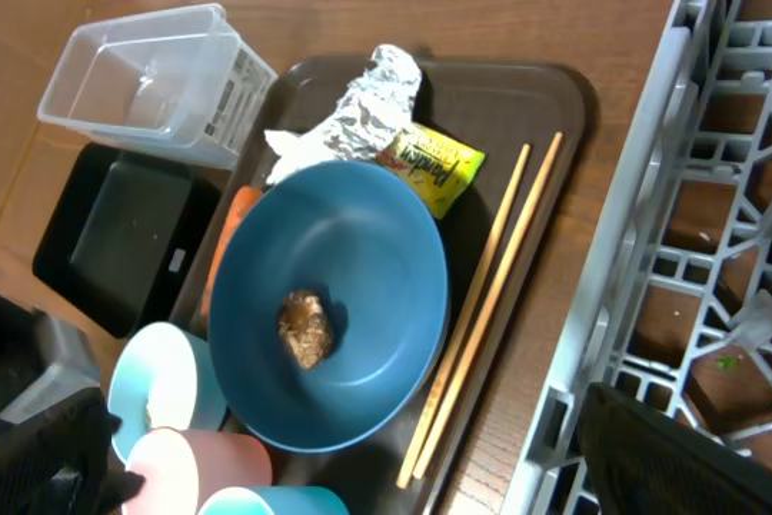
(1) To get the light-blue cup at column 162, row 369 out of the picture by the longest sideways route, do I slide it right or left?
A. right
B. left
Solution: A.
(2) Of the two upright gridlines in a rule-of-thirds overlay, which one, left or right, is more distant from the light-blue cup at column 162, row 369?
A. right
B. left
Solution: A.
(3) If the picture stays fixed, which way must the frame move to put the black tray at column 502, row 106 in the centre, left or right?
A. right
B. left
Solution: A.
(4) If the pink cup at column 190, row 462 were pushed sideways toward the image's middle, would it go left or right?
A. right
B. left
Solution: A.
